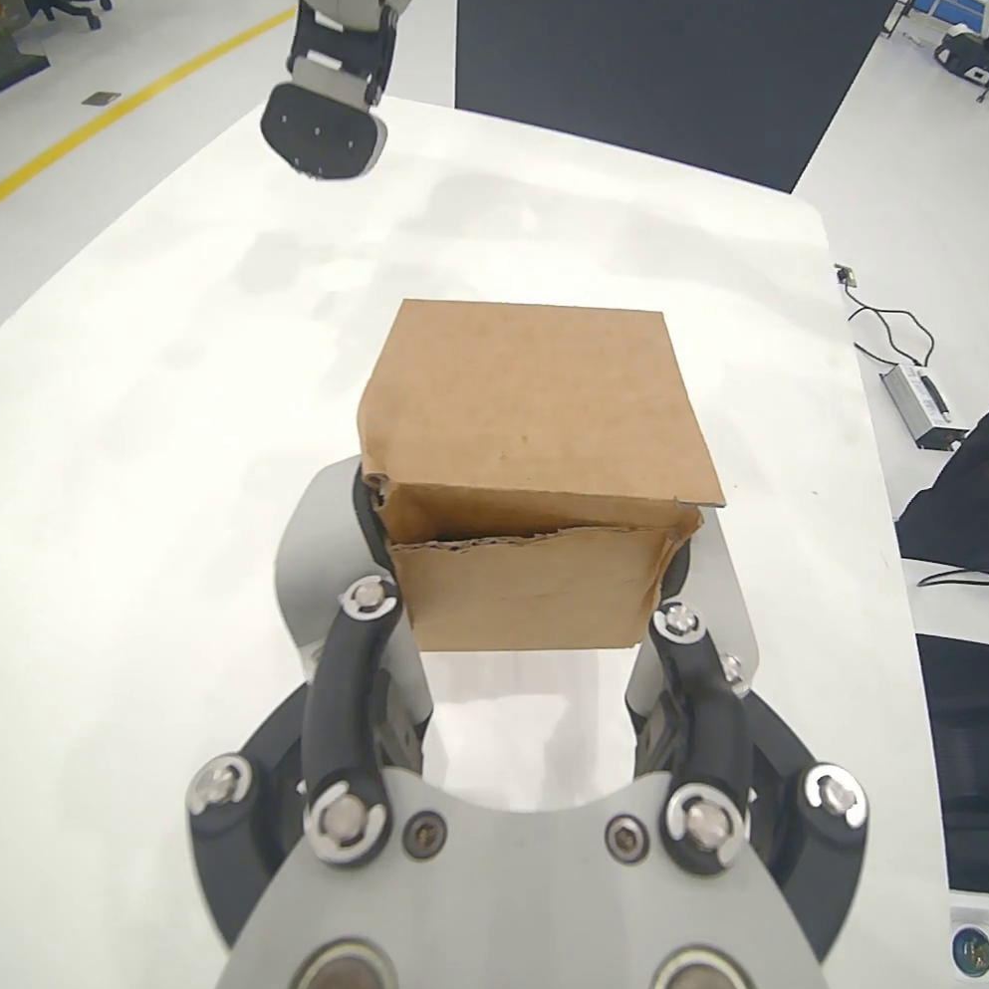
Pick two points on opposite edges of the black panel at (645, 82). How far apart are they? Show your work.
Physical size ~ 75.1 cm
Opposite edges: (455, 82), (853, 82)
Size in pixels = 853 - 455 = 398 px
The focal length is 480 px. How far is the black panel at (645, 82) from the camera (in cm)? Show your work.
Distance = focal length * physical size / size in pixels = 480 * 75.1 / 398 = 90.6 cm
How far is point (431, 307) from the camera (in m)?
0.140
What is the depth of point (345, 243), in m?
0.365
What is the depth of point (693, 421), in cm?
11.1
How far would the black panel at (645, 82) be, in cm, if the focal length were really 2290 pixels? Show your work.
Distance = focal length * physical size / size in pixels = 2290 * 75.1 / 398 = 432.1 cm
